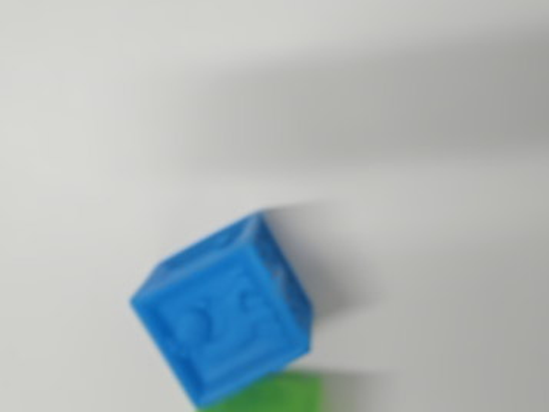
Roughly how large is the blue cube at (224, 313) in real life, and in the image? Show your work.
Real size ≈ 6.5 cm
Edges: (161, 348), (294, 275)
Apparent size = sqrt((294 - 161)^2 + (348 - 275)^2) = 152 px
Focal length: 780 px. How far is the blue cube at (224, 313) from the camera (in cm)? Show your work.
Depth = focal length * real size / apparent size = 780 * 6.5 / 152 = 33.4 cm
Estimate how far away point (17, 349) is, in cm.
36.4
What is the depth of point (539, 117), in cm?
33.3
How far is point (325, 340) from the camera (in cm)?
36.1
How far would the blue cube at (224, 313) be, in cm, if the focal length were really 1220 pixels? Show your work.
Depth = focal length * real size / apparent size = 1220 * 6.5 / 152 = 52.2 cm
